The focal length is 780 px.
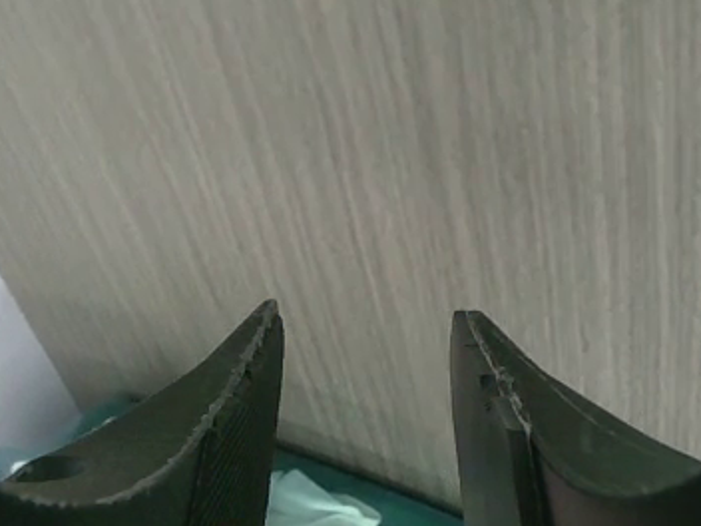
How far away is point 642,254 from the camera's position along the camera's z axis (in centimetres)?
23.4

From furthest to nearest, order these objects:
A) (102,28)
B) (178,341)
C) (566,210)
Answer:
(178,341)
(102,28)
(566,210)

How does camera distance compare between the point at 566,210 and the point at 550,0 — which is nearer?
the point at 550,0

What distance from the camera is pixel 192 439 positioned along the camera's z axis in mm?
85

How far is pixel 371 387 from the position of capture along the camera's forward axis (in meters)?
0.357

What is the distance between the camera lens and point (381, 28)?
0.758 feet

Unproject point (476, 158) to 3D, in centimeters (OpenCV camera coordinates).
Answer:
(4.0, -3.3, 24.4)

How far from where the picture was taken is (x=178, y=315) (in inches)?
15.94

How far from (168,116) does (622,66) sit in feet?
0.591

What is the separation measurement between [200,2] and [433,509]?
0.258 metres

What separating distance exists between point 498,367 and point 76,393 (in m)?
0.487

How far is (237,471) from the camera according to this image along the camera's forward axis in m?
0.100

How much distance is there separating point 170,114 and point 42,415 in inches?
12.31

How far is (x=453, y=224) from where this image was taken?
0.267m

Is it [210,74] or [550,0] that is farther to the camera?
[210,74]

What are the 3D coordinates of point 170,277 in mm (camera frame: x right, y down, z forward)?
(-87, 7, 386)

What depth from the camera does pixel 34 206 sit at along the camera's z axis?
0.410 meters

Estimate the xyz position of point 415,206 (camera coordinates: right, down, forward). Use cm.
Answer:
(2.3, -2.0, 27.1)

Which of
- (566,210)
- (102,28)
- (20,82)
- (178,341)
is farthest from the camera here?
(178,341)

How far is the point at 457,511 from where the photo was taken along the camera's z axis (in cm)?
38.8

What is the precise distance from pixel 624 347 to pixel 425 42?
0.123 meters

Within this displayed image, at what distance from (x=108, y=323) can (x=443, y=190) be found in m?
0.263

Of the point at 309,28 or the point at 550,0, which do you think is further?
the point at 309,28
